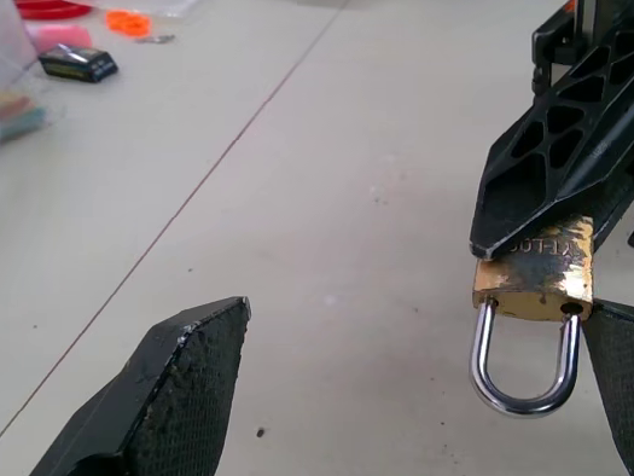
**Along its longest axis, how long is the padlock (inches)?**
1.4 inches

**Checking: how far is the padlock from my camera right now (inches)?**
3.8 inches

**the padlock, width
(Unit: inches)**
0.9 inches

